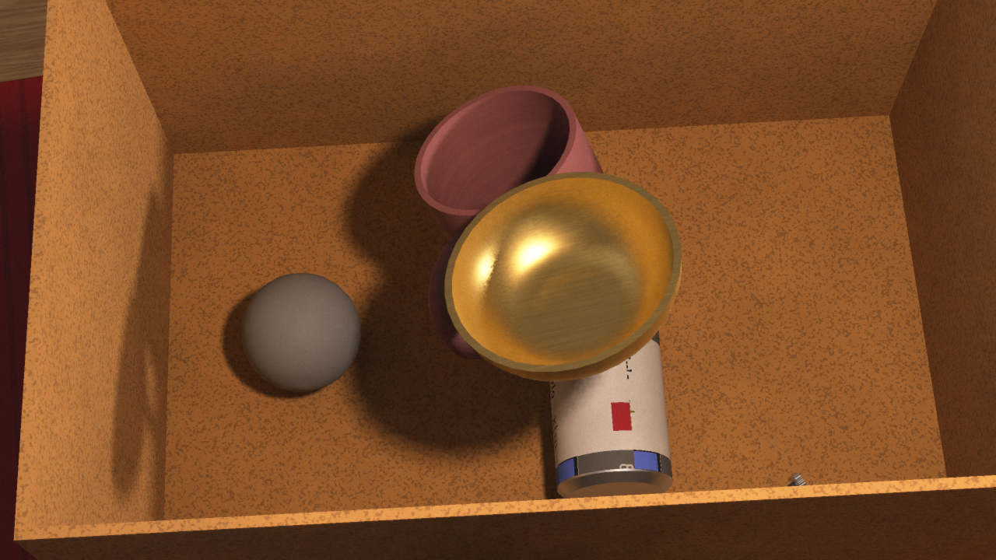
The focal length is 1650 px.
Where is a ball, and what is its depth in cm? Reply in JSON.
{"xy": [301, 332], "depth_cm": 75.9}
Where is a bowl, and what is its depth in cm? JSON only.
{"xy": [564, 276], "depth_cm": 66.8}
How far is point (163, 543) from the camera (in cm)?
57.2
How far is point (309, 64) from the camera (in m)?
0.778
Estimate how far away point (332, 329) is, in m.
0.764
